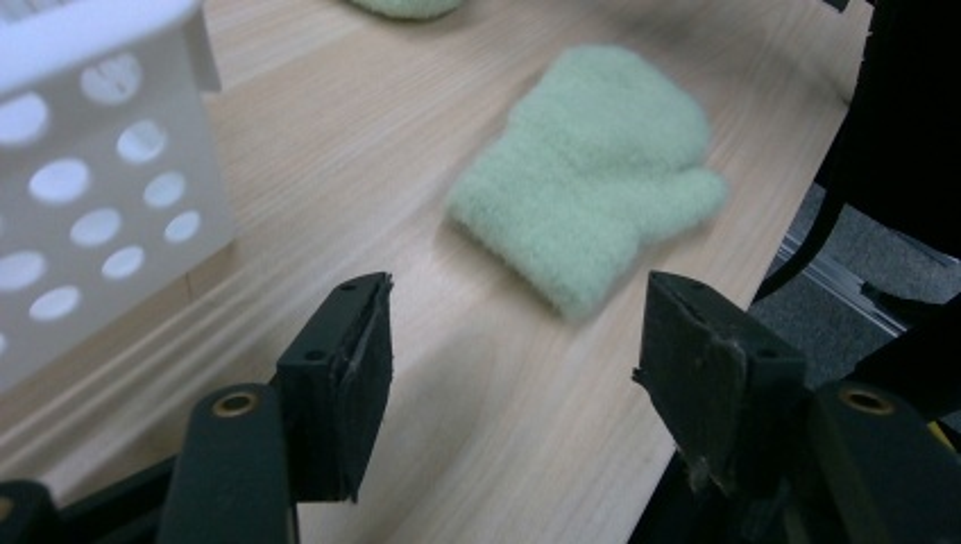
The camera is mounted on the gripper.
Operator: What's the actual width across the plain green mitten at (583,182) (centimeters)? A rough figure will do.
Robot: 7 centimeters.
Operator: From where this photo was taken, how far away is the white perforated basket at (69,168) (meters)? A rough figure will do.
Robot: 0.08 meters.
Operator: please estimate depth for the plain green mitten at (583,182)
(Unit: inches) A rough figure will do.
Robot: 6 inches.
